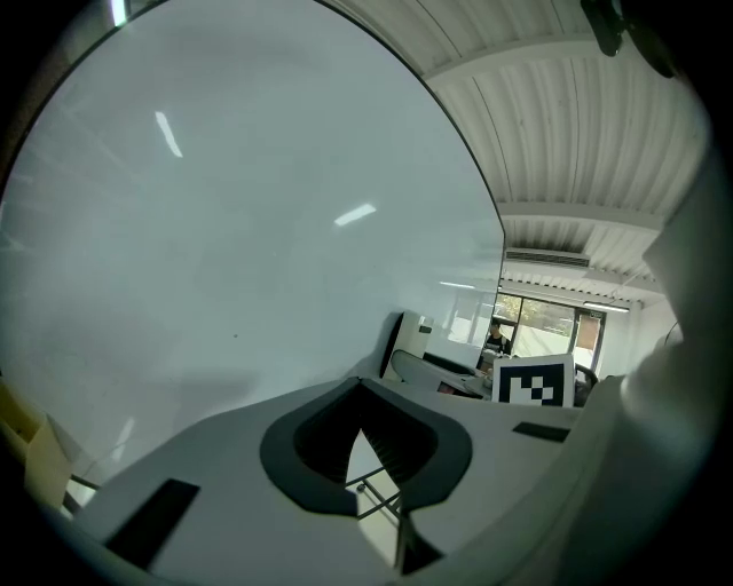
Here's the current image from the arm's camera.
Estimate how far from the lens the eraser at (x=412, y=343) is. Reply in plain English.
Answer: Approximately 0.228 metres.
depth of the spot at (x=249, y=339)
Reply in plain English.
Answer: 0.145 metres from the camera.
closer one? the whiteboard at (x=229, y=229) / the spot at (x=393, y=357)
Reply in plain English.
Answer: The closer one is the whiteboard at (x=229, y=229).
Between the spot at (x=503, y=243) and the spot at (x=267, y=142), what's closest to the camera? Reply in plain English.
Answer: The spot at (x=267, y=142), it seems.
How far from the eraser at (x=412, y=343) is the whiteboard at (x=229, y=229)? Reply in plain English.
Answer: 0.248 metres
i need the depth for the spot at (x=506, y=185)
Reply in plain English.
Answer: Close to 1.531 metres.
